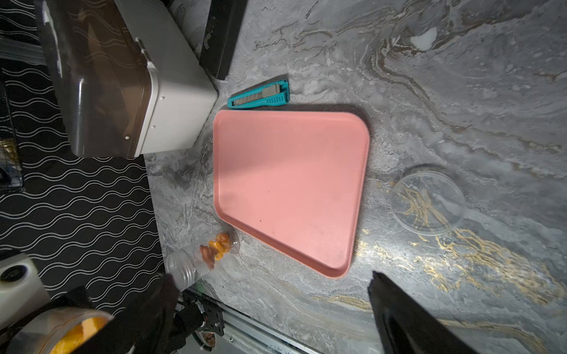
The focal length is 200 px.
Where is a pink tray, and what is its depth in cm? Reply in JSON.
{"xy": [291, 171], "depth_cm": 32.1}
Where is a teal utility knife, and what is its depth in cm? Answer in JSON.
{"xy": [259, 95], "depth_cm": 33.0}
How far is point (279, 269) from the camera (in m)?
0.370
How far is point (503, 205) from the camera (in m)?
0.182
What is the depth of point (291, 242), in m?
0.340
